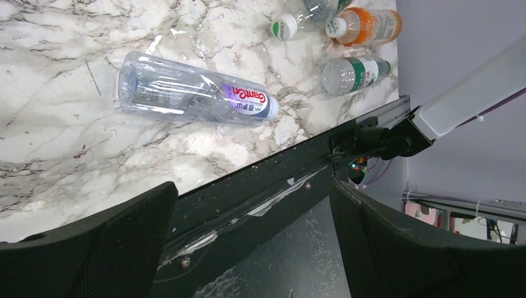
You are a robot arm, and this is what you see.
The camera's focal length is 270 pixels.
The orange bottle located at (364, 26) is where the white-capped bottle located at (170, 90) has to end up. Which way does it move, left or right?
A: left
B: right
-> B
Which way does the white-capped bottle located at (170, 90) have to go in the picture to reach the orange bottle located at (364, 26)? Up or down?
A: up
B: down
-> A
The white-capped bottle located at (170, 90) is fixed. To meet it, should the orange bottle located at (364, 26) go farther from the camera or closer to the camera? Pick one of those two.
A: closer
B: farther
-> A
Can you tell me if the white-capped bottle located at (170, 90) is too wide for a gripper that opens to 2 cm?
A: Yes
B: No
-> A
